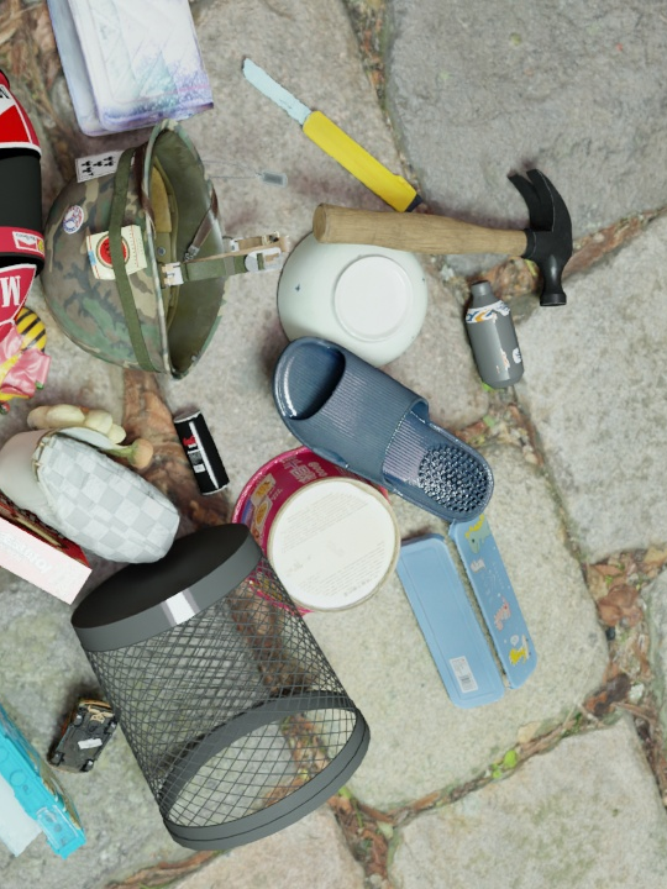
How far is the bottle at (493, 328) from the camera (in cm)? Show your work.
Endpoints: (478, 281), (504, 388)
Physical size ~ 11.3 cm
Size in pixels = sqrt((504 - 478)**2 + (388 - 281)**2) = 110 px
Focal length ~ 1130 px
Depth = focal length * physical size / size in pixels = 1130 * 11.3 / 110 = 116.1 cm
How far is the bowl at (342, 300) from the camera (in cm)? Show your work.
Endpoints: (280, 274), (425, 319)
Physical size ~ 15.0 cm
Size in pixels = sqrt((425 - 280)**2 + (319 - 274)**2) = 152 px
Depth = focal length * physical size / size in pixels = 1130 * 15.0 / 152 = 111.5 cm
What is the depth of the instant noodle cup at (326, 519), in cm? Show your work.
Endpoints: (272, 458), (373, 594)
Physical size ~ 17.1 cm
Size in pixels = sqrt((373 - 272)**2 + (594 - 458)**2) = 169 px
Depth = focal length * physical size / size in pixels = 1130 * 17.1 / 169 = 114.3 cm
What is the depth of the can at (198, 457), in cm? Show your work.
Endpoints: (185, 410), (218, 492)
Physical size ~ 8.8 cm
Size in pixels = sqrt((218 - 185)**2 + (492 - 410)**2) = 88 px
Depth = focal length * physical size / size in pixels = 1130 * 8.8 / 88 = 113.0 cm
